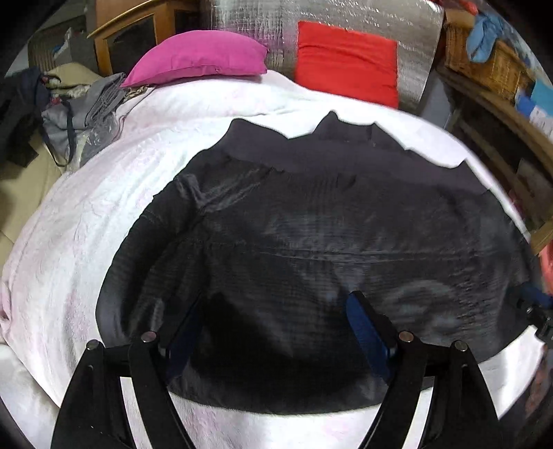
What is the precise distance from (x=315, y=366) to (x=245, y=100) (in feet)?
1.68

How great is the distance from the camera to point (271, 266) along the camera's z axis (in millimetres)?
134

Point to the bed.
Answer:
[69,241]

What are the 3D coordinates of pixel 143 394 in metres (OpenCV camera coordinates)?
(-0.039, 0.046, 0.040)

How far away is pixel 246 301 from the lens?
0.12 meters

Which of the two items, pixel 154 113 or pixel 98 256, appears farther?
pixel 154 113

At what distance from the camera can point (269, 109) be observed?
431 mm

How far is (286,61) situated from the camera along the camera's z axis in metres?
0.67

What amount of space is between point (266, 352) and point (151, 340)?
60 millimetres

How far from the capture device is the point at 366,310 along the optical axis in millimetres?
88

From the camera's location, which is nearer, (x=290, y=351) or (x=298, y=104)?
(x=290, y=351)

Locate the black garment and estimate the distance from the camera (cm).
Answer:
(328, 241), 13.8 cm

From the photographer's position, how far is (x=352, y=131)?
10.50 inches

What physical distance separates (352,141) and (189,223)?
0.22 meters

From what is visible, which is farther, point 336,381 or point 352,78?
point 352,78

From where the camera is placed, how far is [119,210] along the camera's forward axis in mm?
234

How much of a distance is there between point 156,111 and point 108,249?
1.388 ft

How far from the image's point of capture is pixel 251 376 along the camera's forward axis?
0.10m

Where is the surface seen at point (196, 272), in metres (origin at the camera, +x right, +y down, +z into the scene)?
(-0.053, 0.023, 0.132)
